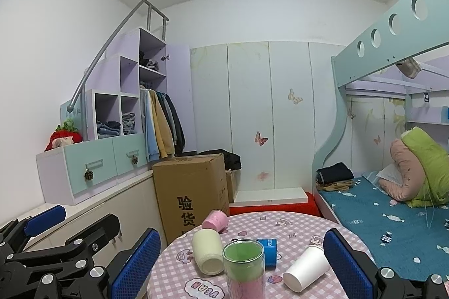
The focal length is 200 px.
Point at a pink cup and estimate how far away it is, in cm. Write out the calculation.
Position in the image: (215, 221)
Edge pixels: (205, 218), (228, 223)
Size in the image = √((228 − 205)² + (223 − 218)²) = 24 px
True size ≈ 7.5 cm
Distance = focal length × true size / size in the image = 200 × 7.5 / 24 = 62.5 cm
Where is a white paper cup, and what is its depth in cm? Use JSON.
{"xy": [312, 264], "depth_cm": 35.5}
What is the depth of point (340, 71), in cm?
149.2
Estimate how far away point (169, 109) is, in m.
1.651
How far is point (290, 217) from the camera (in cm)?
68.9
